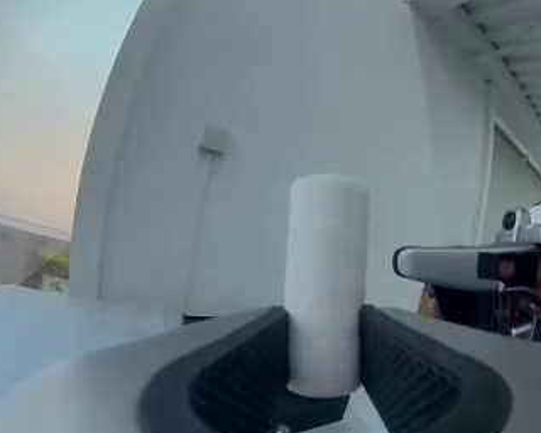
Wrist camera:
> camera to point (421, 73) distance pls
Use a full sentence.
Seen from the camera, point (421, 73) lies at a depth of 1.134 meters.
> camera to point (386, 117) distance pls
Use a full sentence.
Seen from the camera, point (386, 117) lies at a depth of 1.077 meters.
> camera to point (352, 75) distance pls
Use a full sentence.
Seen from the camera, point (352, 75) lies at a depth of 0.978 meters.
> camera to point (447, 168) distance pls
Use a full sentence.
Seen from the camera, point (447, 168) lies at a depth of 1.313 meters.
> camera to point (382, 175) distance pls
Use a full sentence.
Seen from the camera, point (382, 175) lies at a depth of 1.116 meters.
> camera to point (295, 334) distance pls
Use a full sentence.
Seen from the camera, point (295, 334) lies at a depth of 0.099 meters.
